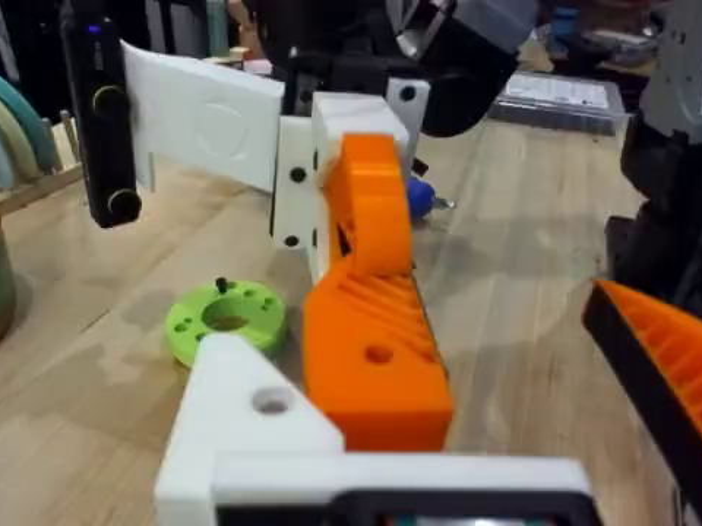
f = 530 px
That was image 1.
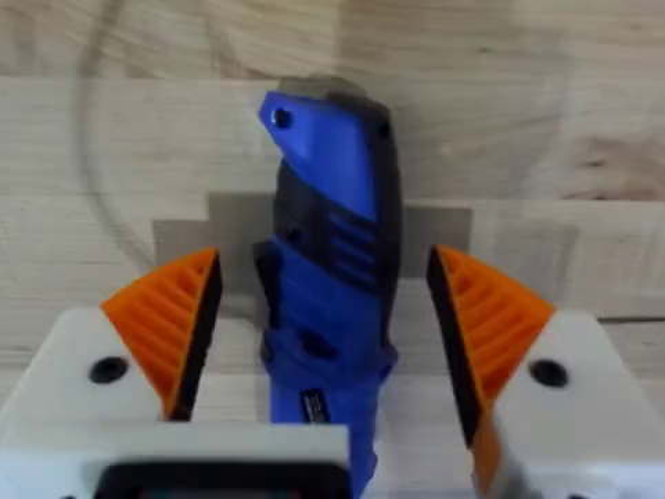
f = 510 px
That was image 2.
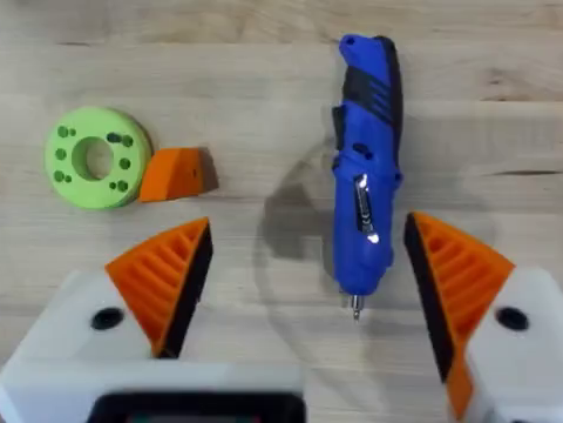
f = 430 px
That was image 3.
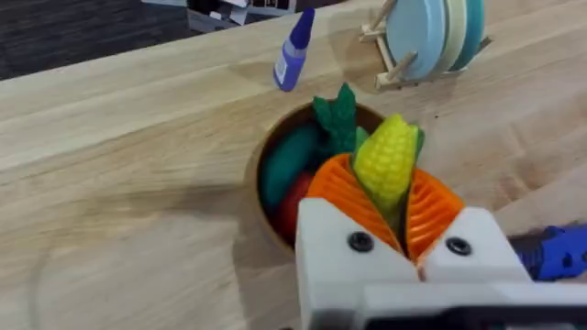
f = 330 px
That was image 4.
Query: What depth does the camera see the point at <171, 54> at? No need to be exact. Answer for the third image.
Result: about 374 millimetres
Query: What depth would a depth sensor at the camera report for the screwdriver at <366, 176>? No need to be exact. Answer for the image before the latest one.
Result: about 323 millimetres
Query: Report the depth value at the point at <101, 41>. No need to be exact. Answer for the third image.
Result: about 380 millimetres
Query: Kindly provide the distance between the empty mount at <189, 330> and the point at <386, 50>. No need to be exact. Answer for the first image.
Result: about 230 millimetres
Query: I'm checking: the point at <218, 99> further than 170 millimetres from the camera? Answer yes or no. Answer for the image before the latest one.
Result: yes
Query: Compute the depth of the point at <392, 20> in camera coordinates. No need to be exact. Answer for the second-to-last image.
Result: about 349 millimetres
